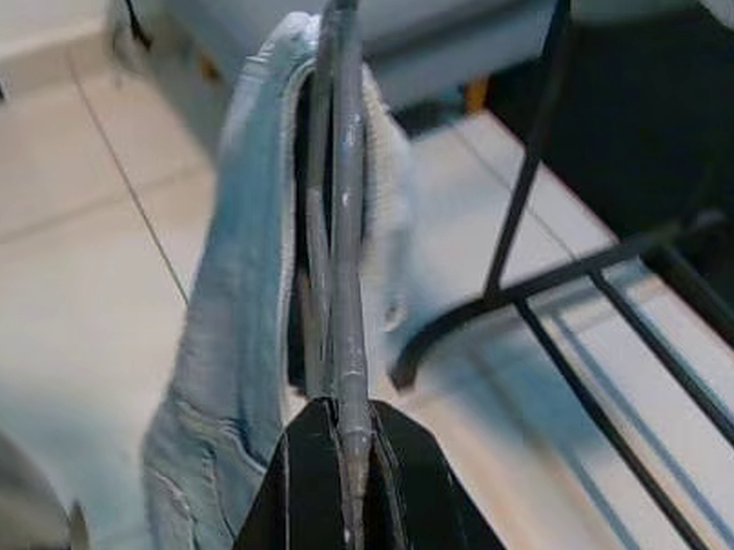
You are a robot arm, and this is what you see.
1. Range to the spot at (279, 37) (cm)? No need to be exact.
~15 centimeters.
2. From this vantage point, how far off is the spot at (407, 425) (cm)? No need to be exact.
~9 centimeters.
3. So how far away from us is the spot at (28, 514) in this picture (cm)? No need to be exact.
~45 centimeters.
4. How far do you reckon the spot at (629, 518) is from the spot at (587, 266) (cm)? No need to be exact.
~29 centimeters.
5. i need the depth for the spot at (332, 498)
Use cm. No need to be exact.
~8 centimeters.
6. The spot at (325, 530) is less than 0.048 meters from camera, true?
No.
